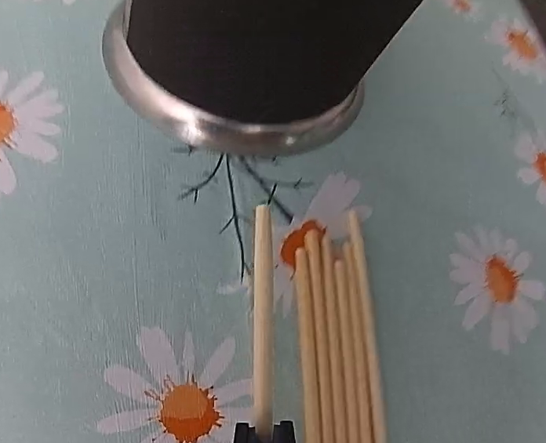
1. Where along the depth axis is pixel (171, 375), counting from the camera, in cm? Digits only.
15.1
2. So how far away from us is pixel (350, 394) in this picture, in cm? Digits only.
16.5
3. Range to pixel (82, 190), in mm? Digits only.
166
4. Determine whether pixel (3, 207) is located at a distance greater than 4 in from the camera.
yep
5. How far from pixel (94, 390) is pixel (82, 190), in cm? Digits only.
7.1
